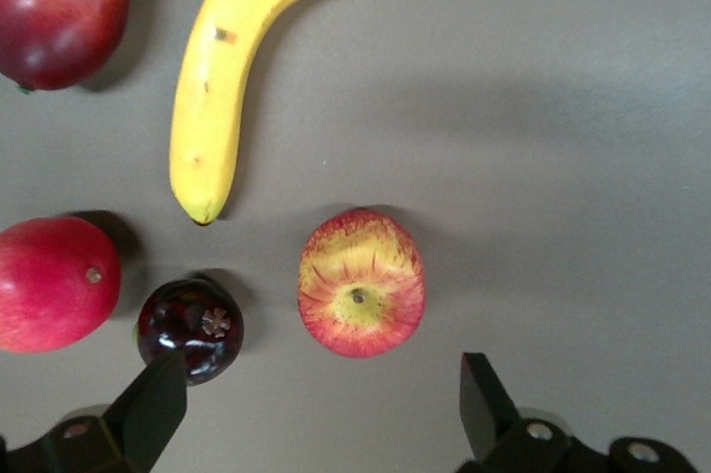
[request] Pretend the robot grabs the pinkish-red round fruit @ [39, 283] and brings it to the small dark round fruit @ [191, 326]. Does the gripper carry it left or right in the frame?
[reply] Right
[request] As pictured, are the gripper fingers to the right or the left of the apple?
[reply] Left
